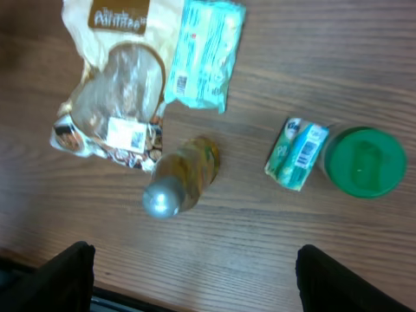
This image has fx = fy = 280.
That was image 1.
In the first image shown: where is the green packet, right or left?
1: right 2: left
1
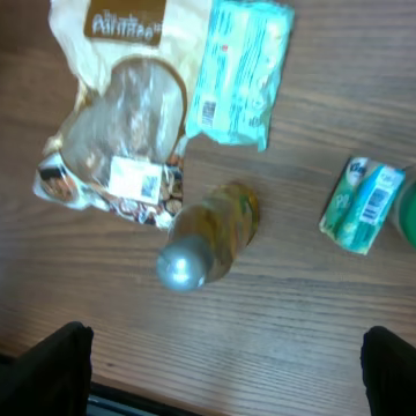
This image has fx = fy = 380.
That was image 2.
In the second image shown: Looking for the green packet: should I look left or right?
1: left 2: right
2
